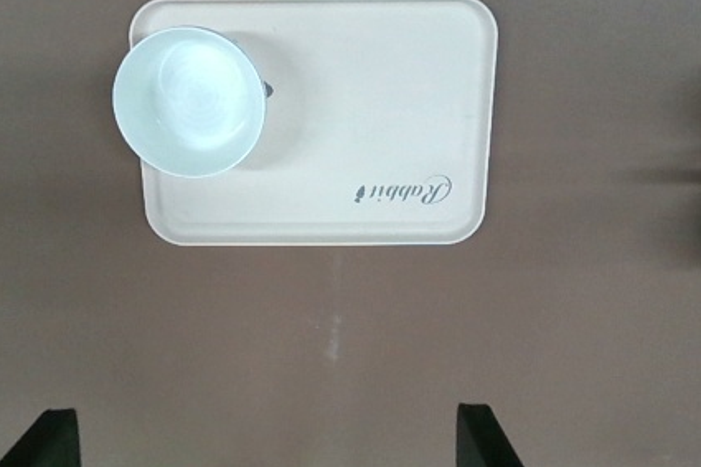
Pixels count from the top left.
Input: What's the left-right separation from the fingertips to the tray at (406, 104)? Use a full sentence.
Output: To line the gripper up with the tray, it needs to move 92 mm to the right.
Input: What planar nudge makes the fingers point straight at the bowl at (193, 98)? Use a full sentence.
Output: Aligning the claw with the bowl in the gripper's frame takes 90 mm to the left and 95 mm up.
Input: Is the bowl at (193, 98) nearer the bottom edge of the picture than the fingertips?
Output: No.
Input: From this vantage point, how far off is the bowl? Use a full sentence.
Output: From where the picture was taken, the bowl is about 539 mm away.
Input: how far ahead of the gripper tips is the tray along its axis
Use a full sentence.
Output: The axial distance from the jaws to the tray is 402 mm.
